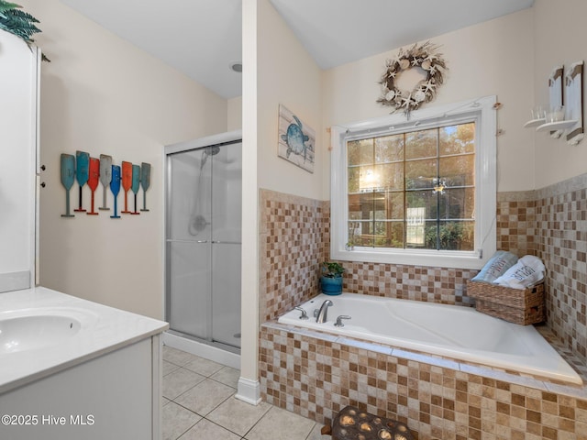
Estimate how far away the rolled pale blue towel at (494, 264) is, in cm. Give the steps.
Opposite edges: (471, 279), (518, 258)
Physical size ~ 34.2 cm
Apparent size = sqrt((518 - 471)**2 + (279 - 258)**2) = 51 px
Focal length ~ 270 px
Distance from the camera = focal length * physical size / apparent size = 270 * 34.2 / 51 = 181.1 cm
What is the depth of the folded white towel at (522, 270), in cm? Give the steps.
Opposite edges: (495, 283), (542, 260)
Physical size ~ 31.8 cm
Apparent size = sqrt((542 - 495)**2 + (283 - 260)**2) = 52 px
Distance from the camera = focal length * physical size / apparent size = 270 * 31.8 / 52 = 165.1 cm
